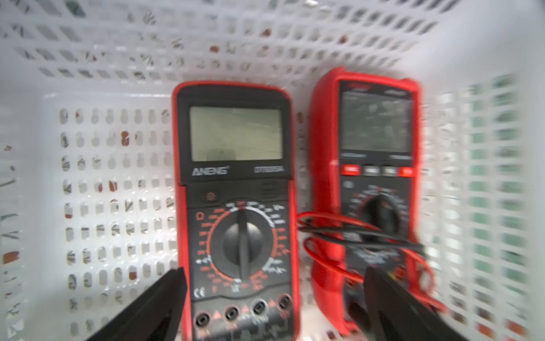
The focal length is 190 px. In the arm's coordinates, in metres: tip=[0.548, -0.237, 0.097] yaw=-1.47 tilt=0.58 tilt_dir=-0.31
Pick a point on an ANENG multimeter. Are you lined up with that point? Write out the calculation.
ANENG multimeter: pixel (235, 207)
Going straight down, the gripper lands at: (258, 251)
Offset right in the picture ~ -0.016 m
Offset up in the picture ~ 0.030 m
Picture right, in the arm's axes = (cos(yaw), sin(yaw)) = (cos(-1.47), sin(-1.47)) = (0.101, -0.995)
Picture up, in the arm's axes = (-sin(yaw), cos(yaw)) = (0.995, 0.101)
Move = offset right * picture right + offset up * picture up = -0.016 * (0.101, -0.995) + 0.030 * (0.995, 0.101) = (0.028, 0.019) m
Goal = tip + move = (0.548, -0.237) + (0.028, 0.019) = (0.576, -0.218) m
Distance to move = sqrt(0.028**2 + 0.019**2) = 0.034 m
Lined up (within 0.02 m)? 0.034 >= 0.02, so no
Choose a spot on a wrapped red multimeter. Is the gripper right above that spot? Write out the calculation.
Wrapped red multimeter: pixel (374, 176)
Going straight down, the gripper lands at: (258, 251)
Offset right in the picture ~ 0.077 m
Offset up in the picture ~ 0.048 m
Picture right, in the arm's axes = (cos(yaw), sin(yaw)) = (cos(-1.47), sin(-1.47)) = (0.101, -0.995)
Picture up, in the arm's axes = (-sin(yaw), cos(yaw)) = (0.995, 0.101)
Move = offset right * picture right + offset up * picture up = 0.077 * (0.101, -0.995) + 0.048 * (0.995, 0.101) = (0.056, -0.072) m
Goal = tip + move = (0.548, -0.237) + (0.056, -0.072) = (0.604, -0.309) m
Distance to move = sqrt(0.056**2 + (-0.072)**2) = 0.091 m
Lined up (within 0.02 m)? 0.091 >= 0.02, so no
